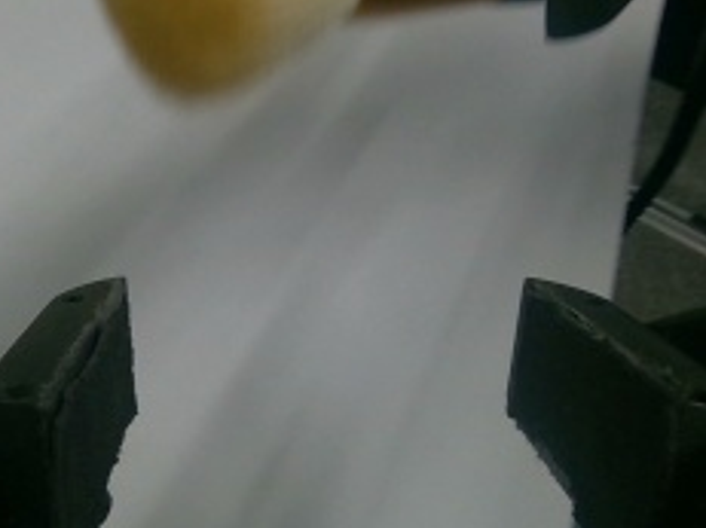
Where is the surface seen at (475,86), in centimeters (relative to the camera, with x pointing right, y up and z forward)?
(5.3, 7.9, 30.9)

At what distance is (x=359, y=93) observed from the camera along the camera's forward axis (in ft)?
0.917

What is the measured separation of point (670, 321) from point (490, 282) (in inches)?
9.35

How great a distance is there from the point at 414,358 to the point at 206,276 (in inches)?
2.77

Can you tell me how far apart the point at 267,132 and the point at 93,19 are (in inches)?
3.36

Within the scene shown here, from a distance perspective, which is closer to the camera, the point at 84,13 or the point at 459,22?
the point at 84,13

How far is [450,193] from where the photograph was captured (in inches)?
10.34

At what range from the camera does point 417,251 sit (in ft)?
0.785

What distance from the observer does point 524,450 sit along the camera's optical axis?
0.678 ft

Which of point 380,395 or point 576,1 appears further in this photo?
point 380,395

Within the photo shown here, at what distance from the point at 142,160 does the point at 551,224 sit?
158 mm

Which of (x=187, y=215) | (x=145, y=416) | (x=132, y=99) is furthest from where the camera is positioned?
(x=132, y=99)

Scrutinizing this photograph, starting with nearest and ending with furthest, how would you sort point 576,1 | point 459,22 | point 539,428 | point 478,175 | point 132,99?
point 539,428 < point 576,1 < point 132,99 < point 478,175 < point 459,22

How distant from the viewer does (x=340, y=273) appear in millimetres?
222

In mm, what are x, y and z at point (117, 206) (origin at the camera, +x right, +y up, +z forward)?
(-76, 19, 207)

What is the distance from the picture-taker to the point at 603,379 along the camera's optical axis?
89mm

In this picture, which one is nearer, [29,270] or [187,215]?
[29,270]

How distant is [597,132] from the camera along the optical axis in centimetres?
31.8

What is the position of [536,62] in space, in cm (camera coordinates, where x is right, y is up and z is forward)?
(8.7, 9.7, 33.7)

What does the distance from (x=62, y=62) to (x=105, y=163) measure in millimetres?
51

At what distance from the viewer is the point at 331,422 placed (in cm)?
19.0

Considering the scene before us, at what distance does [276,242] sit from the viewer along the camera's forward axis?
0.723 feet

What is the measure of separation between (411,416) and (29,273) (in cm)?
12.0
